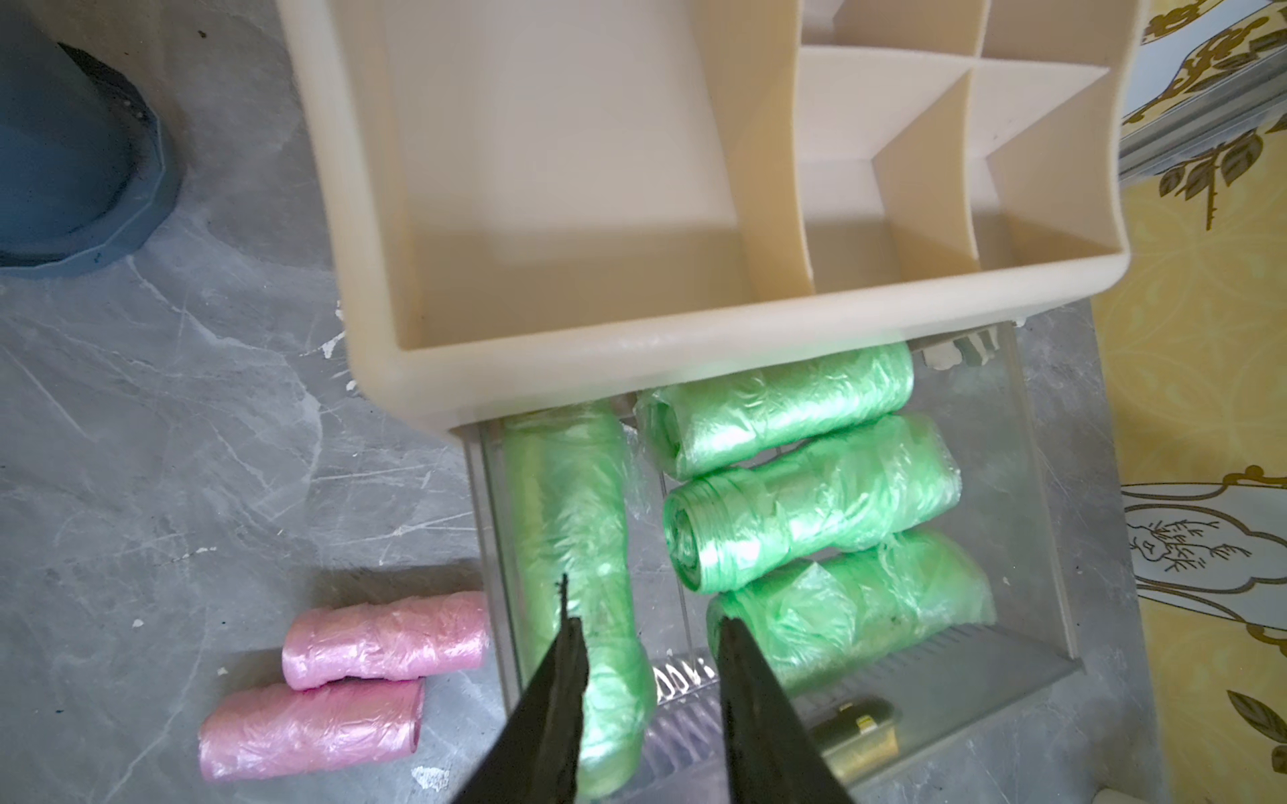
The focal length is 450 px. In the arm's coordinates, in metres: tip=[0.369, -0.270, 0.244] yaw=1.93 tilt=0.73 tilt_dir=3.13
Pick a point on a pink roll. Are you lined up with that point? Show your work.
Pink roll: at (275, 729)
Where the gripper would land, going straight down: (610, 605)
Gap right in the picture: about -0.135 m
Gap up in the picture: about -0.082 m
Picture right, in the arm's axes = (cos(yaw), sin(yaw)) = (cos(1.93), sin(1.93)) = (-0.352, 0.936)
Picture up, in the arm's axes = (-sin(yaw), cos(yaw)) = (-0.936, -0.352)
Move = gap right * picture right + gap up * picture up = -0.135 * (-0.352, 0.936) + (-0.082) * (-0.936, -0.352) = (0.124, -0.097) m
Goal = tip + move = (0.369, -0.270) + (0.124, -0.097) = (0.493, -0.367) m
Distance to move = sqrt(0.124^2 + (-0.097)^2) = 0.157 m
Lined up (within 0.02 m)? 0.157 >= 0.02, so no
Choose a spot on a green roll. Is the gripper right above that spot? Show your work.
Green roll: at (708, 423)
Where the gripper would land, going straight down: (610, 605)
Gap right in the picture: about 0.033 m
Gap up in the picture: about 0.051 m
Picture right, in the arm's axes = (cos(yaw), sin(yaw)) = (cos(1.93), sin(1.93)) = (-0.352, 0.936)
Picture up, in the arm's axes = (-sin(yaw), cos(yaw)) = (-0.936, -0.352)
Move = gap right * picture right + gap up * picture up = 0.033 * (-0.352, 0.936) + 0.051 * (-0.936, -0.352) = (-0.059, 0.013) m
Goal = tip + move = (0.369, -0.270) + (-0.059, 0.013) = (0.310, -0.257) m
Distance to move = sqrt((-0.059)^2 + 0.013^2) = 0.060 m
Lined up (within 0.02 m)? 0.060 >= 0.02, so no
